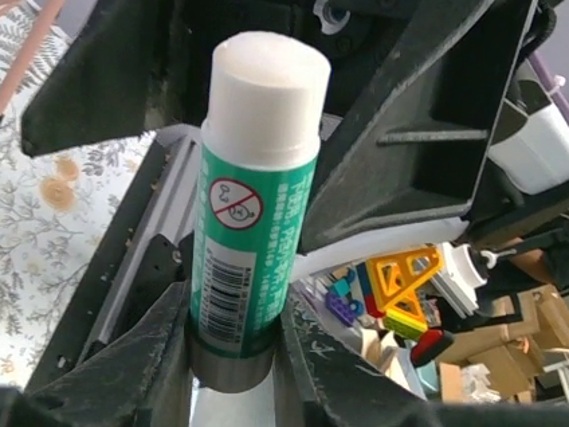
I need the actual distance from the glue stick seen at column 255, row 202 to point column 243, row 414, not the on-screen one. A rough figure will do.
Around 60 cm
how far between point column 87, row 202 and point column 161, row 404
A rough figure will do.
Around 56 cm
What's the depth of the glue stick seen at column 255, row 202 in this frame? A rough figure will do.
Around 9 cm
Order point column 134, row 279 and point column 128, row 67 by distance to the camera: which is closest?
Point column 128, row 67
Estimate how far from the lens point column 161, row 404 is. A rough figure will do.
Around 8 cm
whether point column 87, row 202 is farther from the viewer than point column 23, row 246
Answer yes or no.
Yes
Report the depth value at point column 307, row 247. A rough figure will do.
Around 13 cm
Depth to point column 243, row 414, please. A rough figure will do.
Around 64 cm
